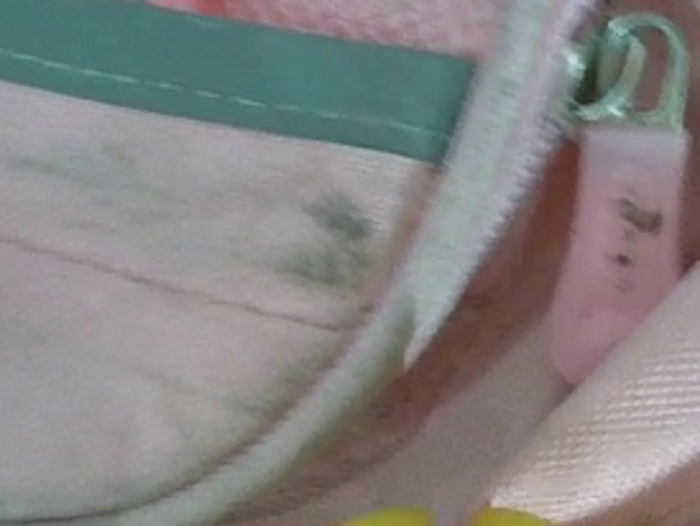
Give me the range from the camera to the backpack at (14, 312). 0.107m or so.
Camera distance of pixel (116, 37)? Pixel (116, 37) sits about 0.098m away.
Let me know the depth of pixel (215, 228). Close to 0.098m.
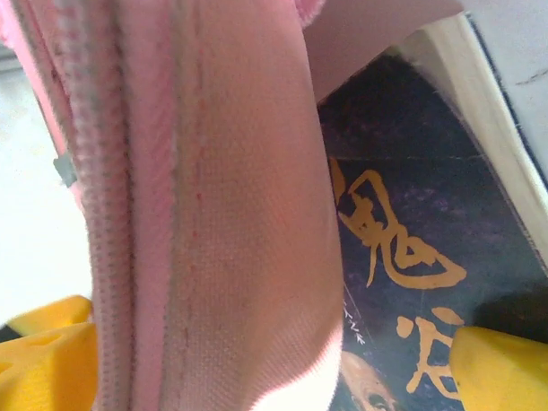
Give me the range from the camera to the dark blue book at (412, 260). 0.102m or so.
Camera distance of pixel (160, 313)? Pixel (160, 313) sits about 0.065m away.
Let me know the depth of pixel (378, 407). Close to 0.148m.
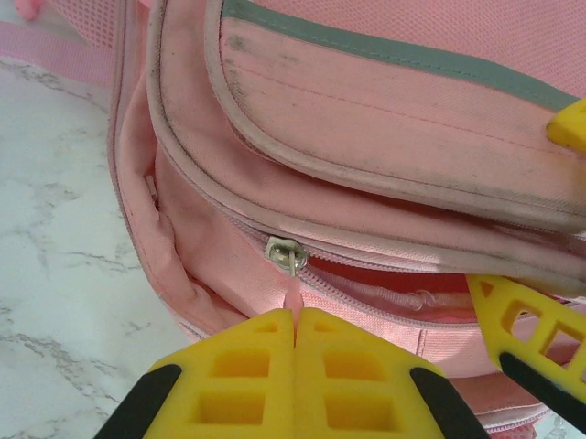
Give me the range from the camera to the small metal slider at (283, 251). 0.110m or so.
Camera distance of pixel (431, 262)? Pixel (431, 262) sits about 0.108m away.
Let me know the depth of pixel (48, 16). Close to 0.224m.
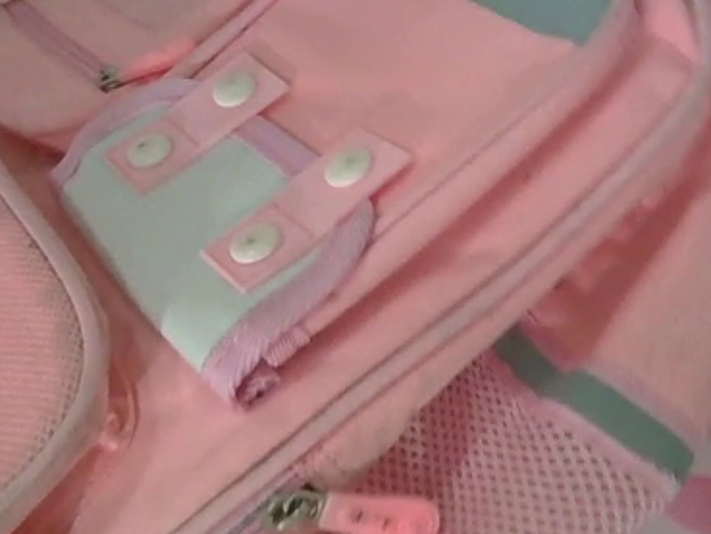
Give me the range from the camera to pixel (594, 168). 0.200m or so.
Camera distance of pixel (114, 132)? Pixel (114, 132) sits about 0.252m away.
Let me know the depth of pixel (249, 409). Close to 0.180m.
